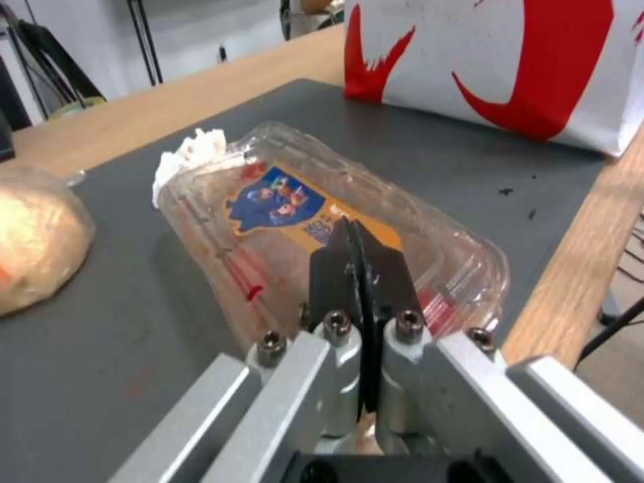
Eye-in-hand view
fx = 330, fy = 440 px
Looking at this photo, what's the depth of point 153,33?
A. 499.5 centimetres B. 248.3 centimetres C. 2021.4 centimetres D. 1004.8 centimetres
B
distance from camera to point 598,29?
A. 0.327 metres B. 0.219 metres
B
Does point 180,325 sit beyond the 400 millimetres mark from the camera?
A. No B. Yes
A
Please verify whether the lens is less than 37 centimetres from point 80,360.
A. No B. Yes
B
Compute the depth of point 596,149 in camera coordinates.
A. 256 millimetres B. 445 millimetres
A
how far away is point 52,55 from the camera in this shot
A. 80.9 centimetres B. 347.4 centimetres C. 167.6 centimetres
C
